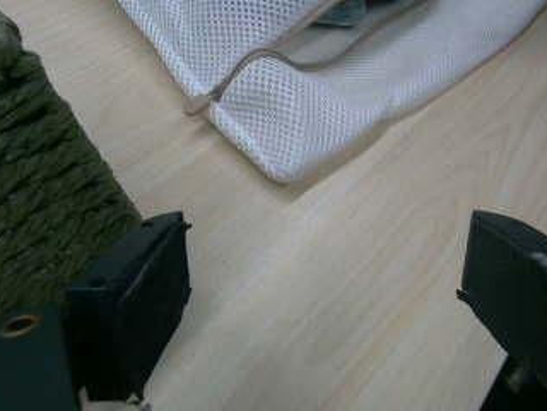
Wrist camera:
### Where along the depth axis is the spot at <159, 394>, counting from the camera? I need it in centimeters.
Close to 15.9 centimeters.

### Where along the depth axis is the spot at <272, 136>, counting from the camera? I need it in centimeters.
Close to 21.5 centimeters.

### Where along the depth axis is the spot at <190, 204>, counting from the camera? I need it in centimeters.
Close to 20.8 centimeters.

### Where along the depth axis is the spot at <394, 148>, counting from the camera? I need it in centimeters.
Close to 23.1 centimeters.

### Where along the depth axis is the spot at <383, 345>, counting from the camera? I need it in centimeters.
Close to 16.8 centimeters.

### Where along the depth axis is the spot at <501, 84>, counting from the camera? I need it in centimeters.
Close to 26.4 centimeters.

